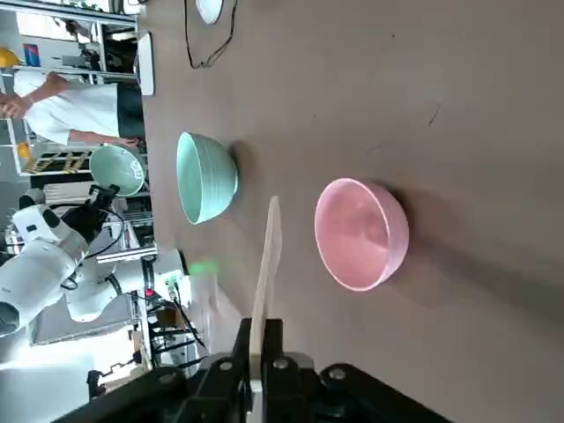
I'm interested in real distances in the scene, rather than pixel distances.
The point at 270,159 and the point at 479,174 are 38.1 cm apart.
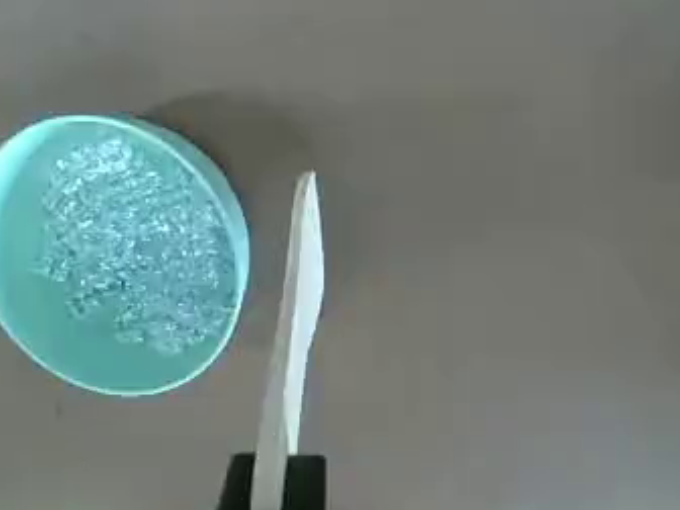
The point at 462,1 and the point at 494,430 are 32.2 cm apart.
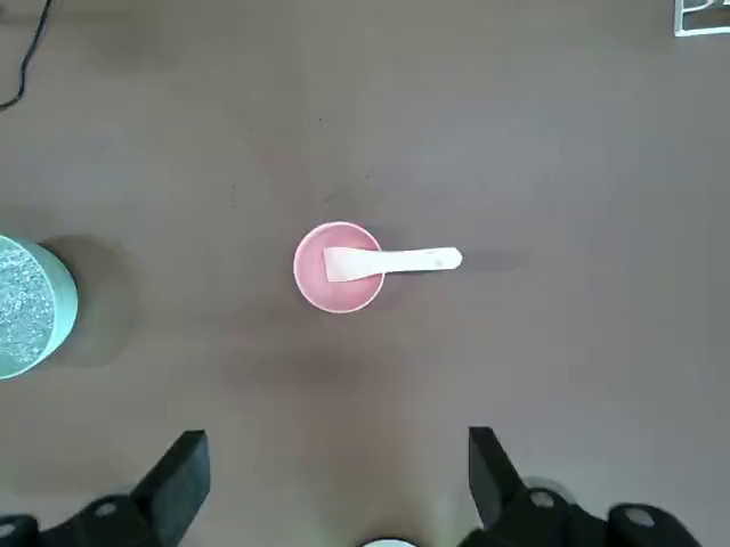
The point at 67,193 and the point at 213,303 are 27.3 cm apart.
